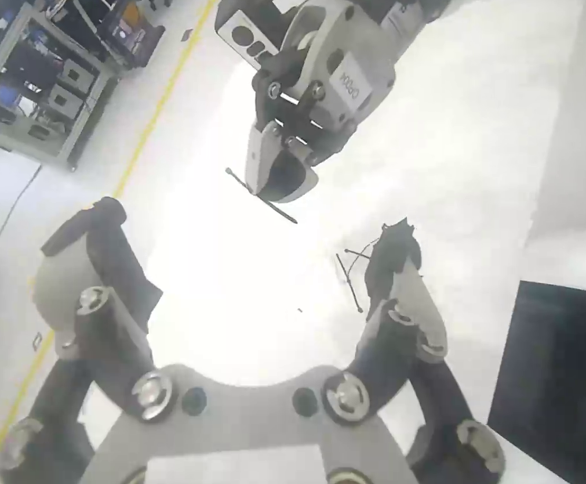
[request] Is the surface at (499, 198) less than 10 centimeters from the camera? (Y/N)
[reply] N
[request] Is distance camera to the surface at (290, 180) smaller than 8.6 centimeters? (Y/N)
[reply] N
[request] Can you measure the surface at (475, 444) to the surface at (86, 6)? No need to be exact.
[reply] Straight line: 361 centimeters.
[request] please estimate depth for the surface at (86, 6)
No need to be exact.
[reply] That's 199 centimeters.
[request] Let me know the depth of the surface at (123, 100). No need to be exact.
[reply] I'd say 232 centimeters.
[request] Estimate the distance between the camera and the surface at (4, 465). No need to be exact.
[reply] It's about 5 centimeters away.
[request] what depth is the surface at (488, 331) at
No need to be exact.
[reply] About 31 centimeters from the camera.
